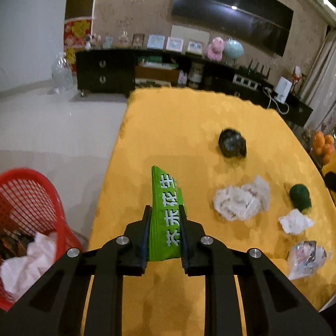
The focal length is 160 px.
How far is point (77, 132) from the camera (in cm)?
85.9
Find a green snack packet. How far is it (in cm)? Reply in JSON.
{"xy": [166, 207], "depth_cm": 9.7}
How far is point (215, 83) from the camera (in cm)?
105.6
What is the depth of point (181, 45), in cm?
93.2
